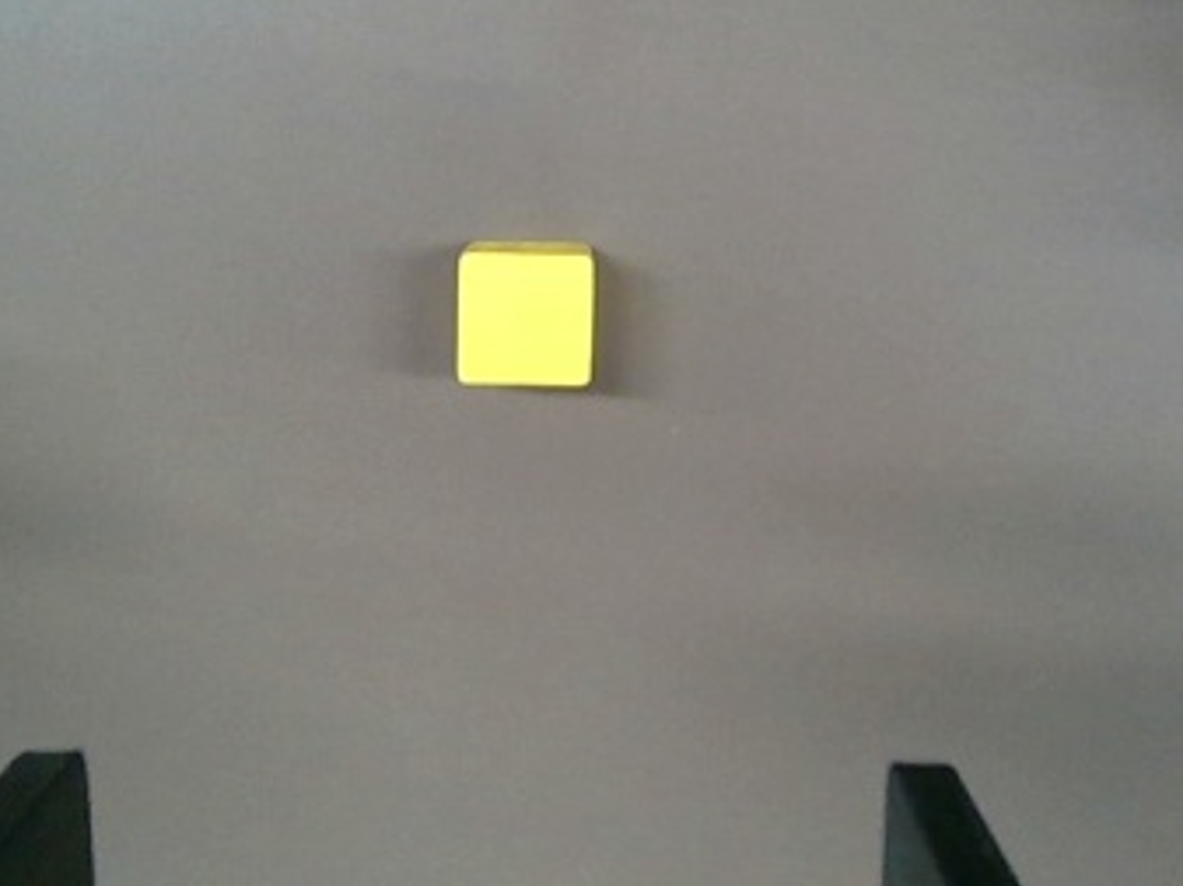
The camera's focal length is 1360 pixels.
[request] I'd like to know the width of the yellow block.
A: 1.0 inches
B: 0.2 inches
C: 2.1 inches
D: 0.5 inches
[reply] C
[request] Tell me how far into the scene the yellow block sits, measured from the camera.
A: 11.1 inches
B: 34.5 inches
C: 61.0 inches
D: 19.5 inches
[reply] D
